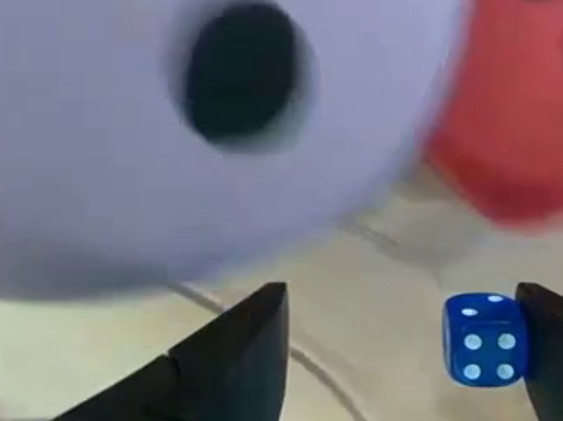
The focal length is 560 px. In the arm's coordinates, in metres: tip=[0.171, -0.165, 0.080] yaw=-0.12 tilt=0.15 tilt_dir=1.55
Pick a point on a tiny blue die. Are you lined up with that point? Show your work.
Tiny blue die: at (483, 315)
Where the gripper would land: (390, 211)
Offset right in the image ≈ 0.012 m
Offset up in the image ≈ 0.003 m
Image right, in the arm's axes = (cos(yaw), sin(yaw)) = (cos(-0.12), sin(-0.12)) = (0.993, -0.120)
Image up, in the arm's axes = (-sin(yaw), cos(yaw)) = (0.120, 0.993)
Move = offset right * image right + offset up * image up = 0.012 * (0.993, -0.120) + 0.003 * (0.120, 0.993) = (0.012, 0.002) m
Goal = tip + move = (0.171, -0.165) + (0.012, 0.002) = (0.183, -0.163) m
Length of the move = sqrt(0.012^2 + 0.002^2) = 0.012 m
Lined up (within 0.02 m)? 0.012 < 0.02, so yes
